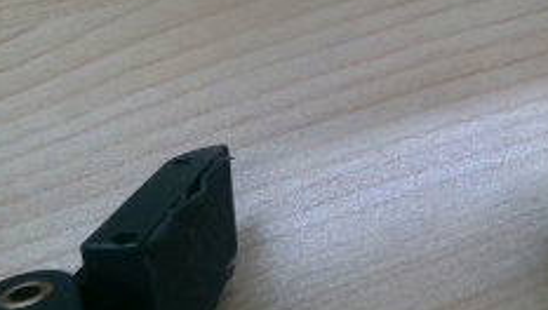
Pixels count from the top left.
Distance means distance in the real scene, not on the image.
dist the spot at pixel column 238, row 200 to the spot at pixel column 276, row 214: 0.4 inches.
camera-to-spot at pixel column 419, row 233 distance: 4.1 inches.
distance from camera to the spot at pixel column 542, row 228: 3.9 inches.
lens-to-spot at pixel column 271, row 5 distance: 5.5 inches.
